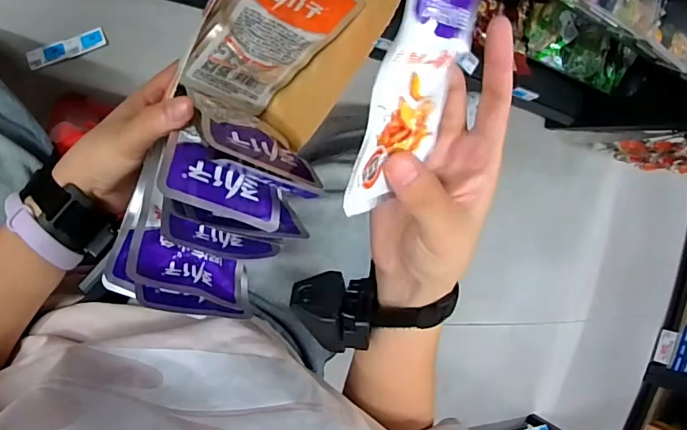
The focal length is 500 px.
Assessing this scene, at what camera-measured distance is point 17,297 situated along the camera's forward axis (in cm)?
27.7

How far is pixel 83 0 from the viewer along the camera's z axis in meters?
0.812

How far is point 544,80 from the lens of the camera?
114.0cm

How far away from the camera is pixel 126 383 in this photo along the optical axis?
0.261 meters

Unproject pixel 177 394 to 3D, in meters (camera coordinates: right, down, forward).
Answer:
(-0.088, 0.108, 0.269)

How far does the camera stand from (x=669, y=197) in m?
2.040

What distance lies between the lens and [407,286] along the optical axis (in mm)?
299

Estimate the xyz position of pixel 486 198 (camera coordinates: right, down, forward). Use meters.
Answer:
(0.080, -0.006, 0.273)

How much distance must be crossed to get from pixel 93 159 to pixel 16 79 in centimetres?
69.6

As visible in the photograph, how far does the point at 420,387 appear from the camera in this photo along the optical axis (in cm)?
36.5

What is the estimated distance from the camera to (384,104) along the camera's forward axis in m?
0.208

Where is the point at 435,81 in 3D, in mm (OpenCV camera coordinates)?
(44, -60, 228)

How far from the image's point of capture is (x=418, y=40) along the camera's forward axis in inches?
7.85
